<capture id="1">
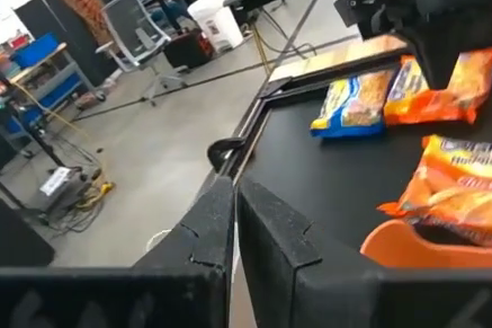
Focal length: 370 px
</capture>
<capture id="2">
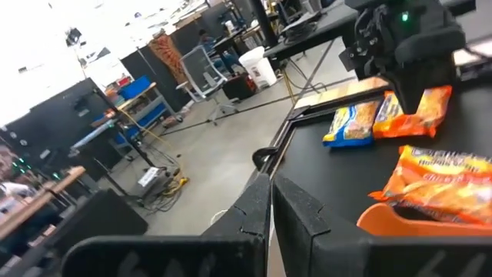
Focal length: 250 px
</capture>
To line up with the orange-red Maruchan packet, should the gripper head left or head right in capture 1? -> Right
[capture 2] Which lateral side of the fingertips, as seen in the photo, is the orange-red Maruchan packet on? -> Right
